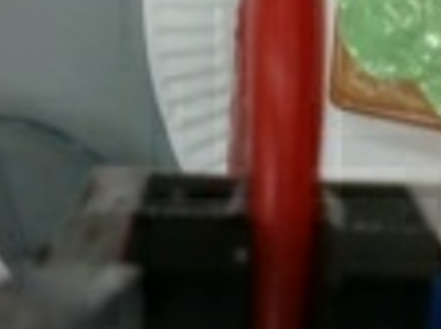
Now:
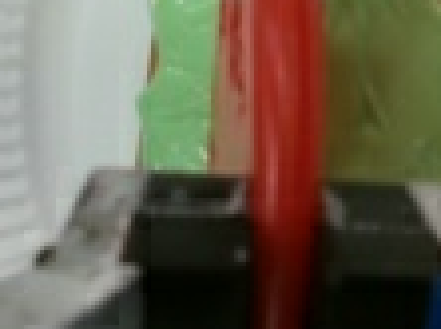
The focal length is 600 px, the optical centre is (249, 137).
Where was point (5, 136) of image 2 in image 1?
[212, 62]
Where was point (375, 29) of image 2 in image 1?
out of view
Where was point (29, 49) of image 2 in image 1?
out of view
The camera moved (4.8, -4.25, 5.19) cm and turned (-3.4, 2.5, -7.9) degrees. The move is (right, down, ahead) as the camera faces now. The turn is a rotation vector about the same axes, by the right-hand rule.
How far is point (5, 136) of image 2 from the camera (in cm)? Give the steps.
In image 1: (212, 62)
Lens distortion: small
With the camera's turn undone = (212, 62) rotated by (3.4, -2.5, 7.9) degrees = (199, 19)
Parallax in x = 199 - 5 = 194 px
Pixels from centre = 199 - 249 = -50 px
Depth = (focal length * move right - pixels from centre * move ahead) / parallax = (600 * 4.8 - (-50) * 5.19) / 194 = (2880 - (-259.5)) / 194 = 3139.5 / 194 = 16.2 cm
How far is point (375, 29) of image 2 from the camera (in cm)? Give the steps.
In image 1: out of view, so can't triangulate
Depth by eye ~ 9.6 cm
